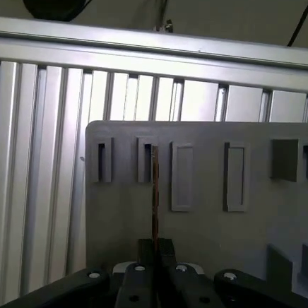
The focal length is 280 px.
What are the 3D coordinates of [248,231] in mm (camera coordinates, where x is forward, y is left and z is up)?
(249, -82, -68)

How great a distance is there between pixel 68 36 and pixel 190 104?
0.392ft

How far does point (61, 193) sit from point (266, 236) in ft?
0.606

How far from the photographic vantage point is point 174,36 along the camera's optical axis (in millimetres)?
245

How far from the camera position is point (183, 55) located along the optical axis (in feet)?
0.822

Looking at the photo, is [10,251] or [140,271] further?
[10,251]

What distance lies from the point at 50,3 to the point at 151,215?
3.321 feet

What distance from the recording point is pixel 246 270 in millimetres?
251

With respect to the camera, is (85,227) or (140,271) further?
(85,227)

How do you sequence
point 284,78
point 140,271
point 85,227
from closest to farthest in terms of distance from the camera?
1. point 140,271
2. point 85,227
3. point 284,78

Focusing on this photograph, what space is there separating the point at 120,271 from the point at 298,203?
0.195 m

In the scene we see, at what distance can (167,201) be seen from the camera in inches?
9.41

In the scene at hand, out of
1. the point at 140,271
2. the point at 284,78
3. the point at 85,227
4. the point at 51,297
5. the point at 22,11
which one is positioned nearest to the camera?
the point at 51,297

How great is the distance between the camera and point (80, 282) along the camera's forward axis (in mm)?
97

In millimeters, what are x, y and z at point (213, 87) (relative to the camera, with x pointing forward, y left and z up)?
(249, -51, 57)

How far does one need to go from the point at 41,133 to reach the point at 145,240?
0.140 m

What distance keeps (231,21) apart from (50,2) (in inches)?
26.01

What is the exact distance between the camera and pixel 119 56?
0.241 meters

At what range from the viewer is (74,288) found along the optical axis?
0.094m

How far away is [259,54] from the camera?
0.825 ft

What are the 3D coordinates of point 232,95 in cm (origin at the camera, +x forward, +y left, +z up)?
(25.1, -6.8, 5.1)

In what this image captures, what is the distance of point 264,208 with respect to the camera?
0.250 meters

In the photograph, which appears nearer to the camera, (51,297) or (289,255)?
(51,297)
